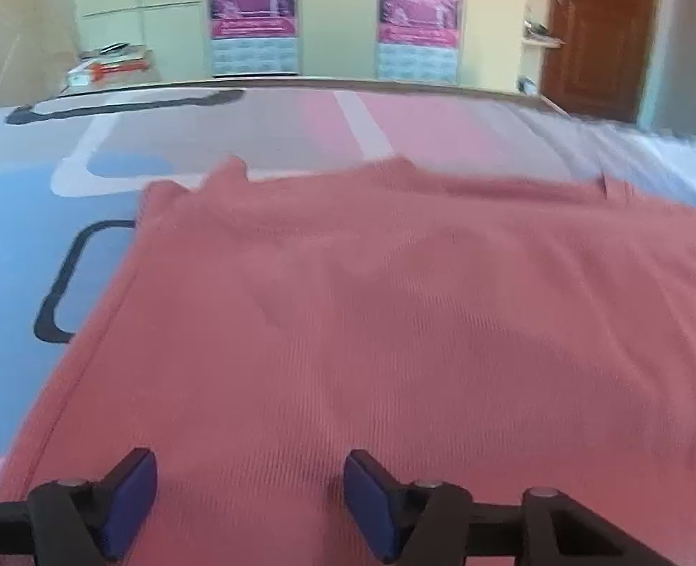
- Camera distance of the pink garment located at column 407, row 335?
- 210 millimetres
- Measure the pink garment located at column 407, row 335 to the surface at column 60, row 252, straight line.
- 194 millimetres
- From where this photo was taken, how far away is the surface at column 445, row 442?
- 167 millimetres
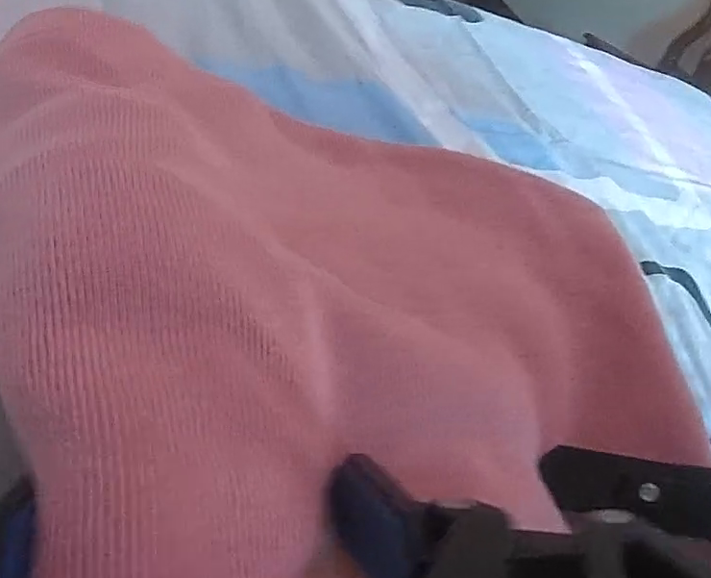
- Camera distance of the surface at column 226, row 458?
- 129 millimetres
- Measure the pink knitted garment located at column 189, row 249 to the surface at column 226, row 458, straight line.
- 45 millimetres
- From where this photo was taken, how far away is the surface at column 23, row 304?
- 127 millimetres
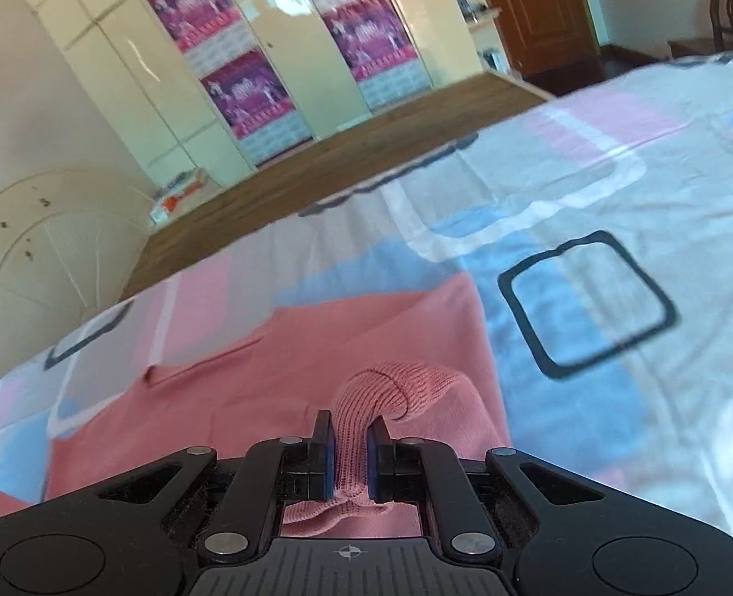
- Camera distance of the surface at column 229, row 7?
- 1757 millimetres
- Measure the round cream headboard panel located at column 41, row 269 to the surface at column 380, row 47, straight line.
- 1996 millimetres
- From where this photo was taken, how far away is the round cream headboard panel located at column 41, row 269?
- 1221 millimetres
